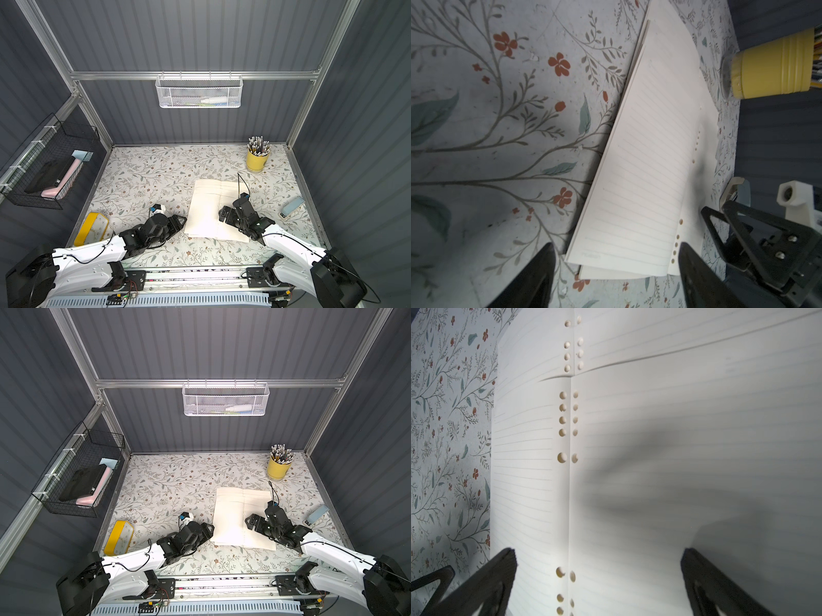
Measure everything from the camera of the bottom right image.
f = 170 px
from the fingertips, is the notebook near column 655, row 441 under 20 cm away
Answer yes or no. Yes
